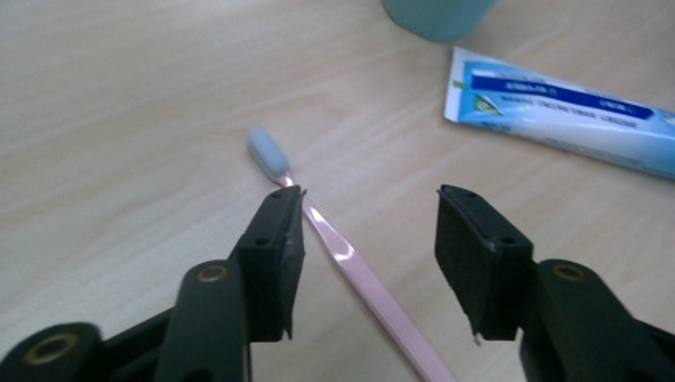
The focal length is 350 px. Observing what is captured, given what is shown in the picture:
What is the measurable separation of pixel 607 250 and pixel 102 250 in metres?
0.273

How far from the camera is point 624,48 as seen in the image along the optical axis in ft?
0.893

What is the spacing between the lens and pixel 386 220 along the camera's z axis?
0.609 feet

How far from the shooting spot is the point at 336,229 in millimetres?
179

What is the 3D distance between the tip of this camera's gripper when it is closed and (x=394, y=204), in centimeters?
7.9

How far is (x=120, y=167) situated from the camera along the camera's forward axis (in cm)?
16.8

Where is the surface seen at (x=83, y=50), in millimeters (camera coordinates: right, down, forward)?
(-136, -76, 184)

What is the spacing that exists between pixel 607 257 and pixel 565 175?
0.053m

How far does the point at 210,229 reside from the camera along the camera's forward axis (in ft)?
0.547

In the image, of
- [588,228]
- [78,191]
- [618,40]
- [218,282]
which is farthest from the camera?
[618,40]

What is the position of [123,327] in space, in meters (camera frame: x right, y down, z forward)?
(-0.092, 0.058, 0.147)

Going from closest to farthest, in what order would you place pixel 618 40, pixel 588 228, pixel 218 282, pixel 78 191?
pixel 218 282 → pixel 78 191 → pixel 588 228 → pixel 618 40

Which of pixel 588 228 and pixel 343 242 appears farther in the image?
pixel 588 228

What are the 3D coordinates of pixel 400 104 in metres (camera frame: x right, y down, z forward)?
(0.038, -0.053, 0.212)

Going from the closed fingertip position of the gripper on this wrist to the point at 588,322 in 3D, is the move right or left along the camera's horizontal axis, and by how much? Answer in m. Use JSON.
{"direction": "right", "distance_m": 0.030}

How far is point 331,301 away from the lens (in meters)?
0.167

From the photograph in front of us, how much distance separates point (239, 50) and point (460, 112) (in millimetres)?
137

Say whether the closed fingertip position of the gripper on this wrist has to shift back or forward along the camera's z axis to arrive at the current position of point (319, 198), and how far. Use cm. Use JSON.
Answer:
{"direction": "forward", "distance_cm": 6.9}

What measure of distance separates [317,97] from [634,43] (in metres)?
0.269

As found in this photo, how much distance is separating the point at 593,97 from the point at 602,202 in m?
0.066

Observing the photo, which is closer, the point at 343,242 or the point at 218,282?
the point at 218,282

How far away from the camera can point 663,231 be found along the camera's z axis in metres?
0.219

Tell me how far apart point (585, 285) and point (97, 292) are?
0.175 meters

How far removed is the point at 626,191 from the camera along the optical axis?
22.4cm

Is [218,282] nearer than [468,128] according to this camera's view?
Yes

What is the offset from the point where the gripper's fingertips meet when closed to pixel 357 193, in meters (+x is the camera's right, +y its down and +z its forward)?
(0.001, -0.006, 0.074)

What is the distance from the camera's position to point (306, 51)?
21.1 cm
